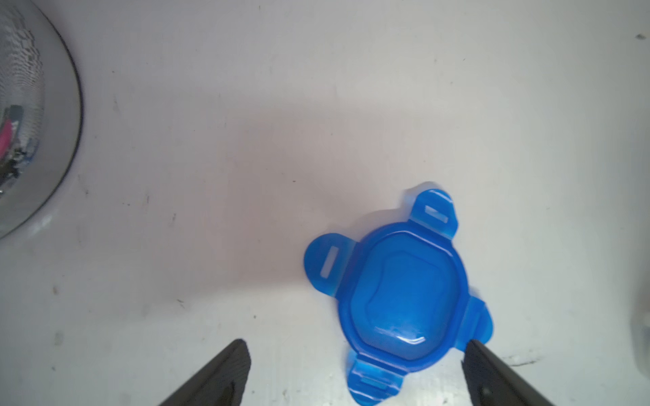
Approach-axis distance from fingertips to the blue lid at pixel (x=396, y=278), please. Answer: 5.0 centimetres.
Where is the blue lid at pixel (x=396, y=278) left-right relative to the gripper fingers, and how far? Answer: 3.2 centimetres to the right.
